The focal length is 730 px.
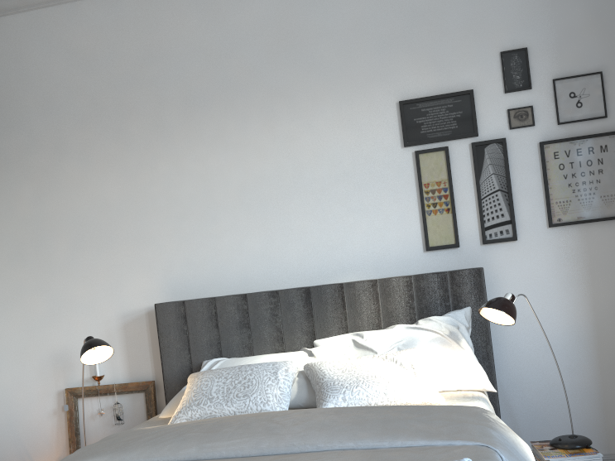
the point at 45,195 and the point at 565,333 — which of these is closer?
the point at 565,333

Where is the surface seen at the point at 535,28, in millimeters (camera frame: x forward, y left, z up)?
(3607, -1103, 972)

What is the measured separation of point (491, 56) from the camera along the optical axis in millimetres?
3646

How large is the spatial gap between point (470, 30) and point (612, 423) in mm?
2028

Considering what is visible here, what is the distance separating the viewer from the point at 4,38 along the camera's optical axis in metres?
4.22

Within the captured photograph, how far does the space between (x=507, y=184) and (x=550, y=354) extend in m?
0.86

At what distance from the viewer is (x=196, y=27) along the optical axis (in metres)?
3.98

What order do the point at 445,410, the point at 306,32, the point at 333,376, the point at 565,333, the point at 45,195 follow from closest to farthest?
the point at 445,410 → the point at 333,376 → the point at 565,333 → the point at 306,32 → the point at 45,195

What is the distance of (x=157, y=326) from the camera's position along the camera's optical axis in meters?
3.80

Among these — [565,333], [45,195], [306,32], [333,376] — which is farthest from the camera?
[45,195]

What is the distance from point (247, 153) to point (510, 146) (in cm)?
133

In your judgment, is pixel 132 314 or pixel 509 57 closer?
pixel 509 57

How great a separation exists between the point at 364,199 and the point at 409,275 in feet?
1.51

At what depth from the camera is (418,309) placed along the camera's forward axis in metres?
3.52

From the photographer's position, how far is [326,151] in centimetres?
381

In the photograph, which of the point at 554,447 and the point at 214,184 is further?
the point at 214,184

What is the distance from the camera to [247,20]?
3919 mm

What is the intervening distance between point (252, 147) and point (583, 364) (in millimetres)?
1985

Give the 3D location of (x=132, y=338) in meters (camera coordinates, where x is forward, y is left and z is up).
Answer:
(4.00, 0.96, -0.59)

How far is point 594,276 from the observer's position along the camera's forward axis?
138 inches

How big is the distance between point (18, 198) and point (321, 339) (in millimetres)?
1932

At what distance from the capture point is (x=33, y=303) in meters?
4.13

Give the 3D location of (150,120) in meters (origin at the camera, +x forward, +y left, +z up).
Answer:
(4.02, 0.85, 0.59)
